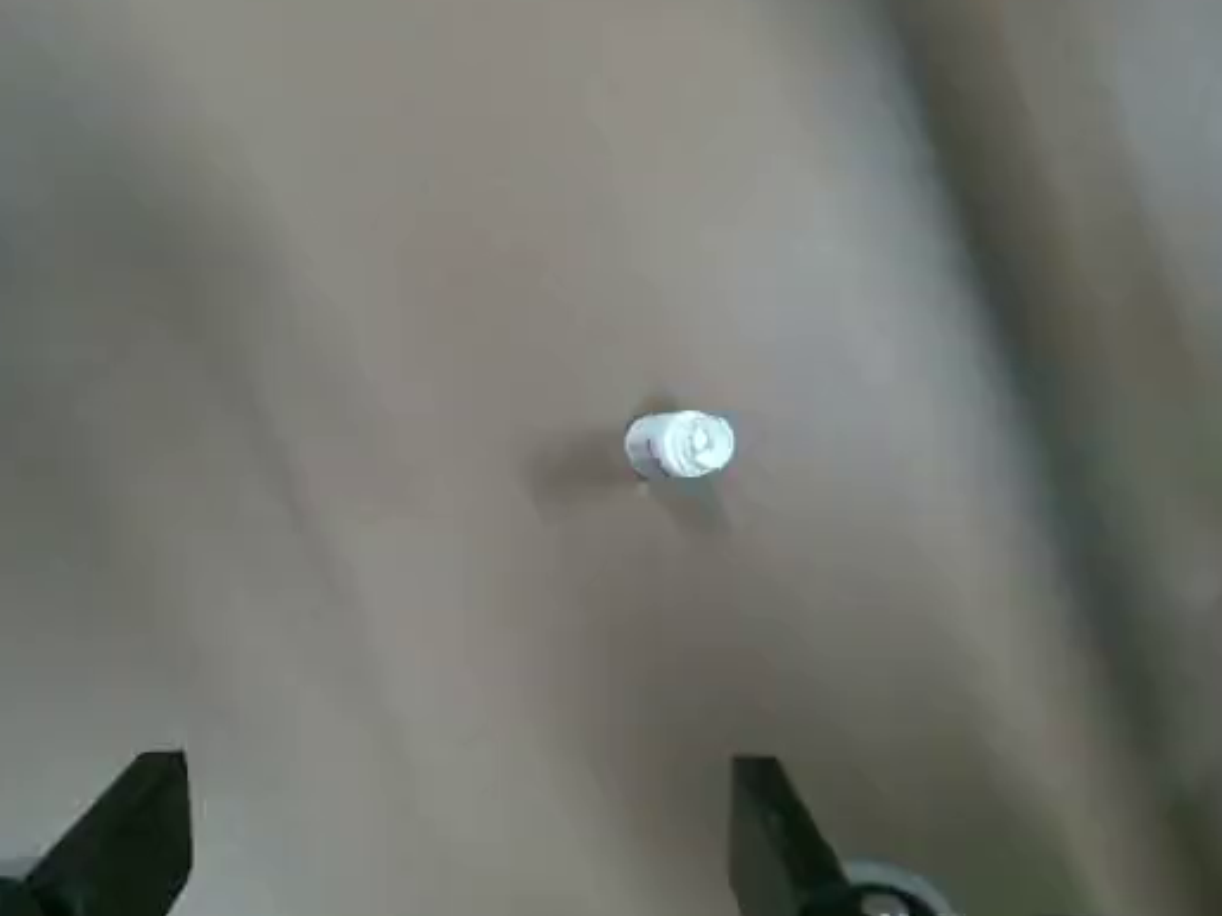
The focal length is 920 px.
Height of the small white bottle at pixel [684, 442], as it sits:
0.05m.
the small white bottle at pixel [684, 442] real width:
0.03m.
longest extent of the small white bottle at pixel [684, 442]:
0.06m.
